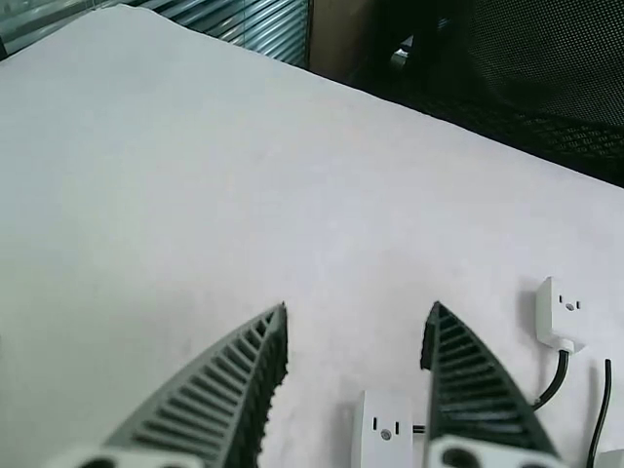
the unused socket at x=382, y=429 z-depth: 24.2cm.
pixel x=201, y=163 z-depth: 39.9cm.
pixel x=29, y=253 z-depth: 31.5cm.
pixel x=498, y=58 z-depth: 53.9cm.
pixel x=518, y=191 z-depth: 41.1cm.
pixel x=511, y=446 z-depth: 7.6cm.
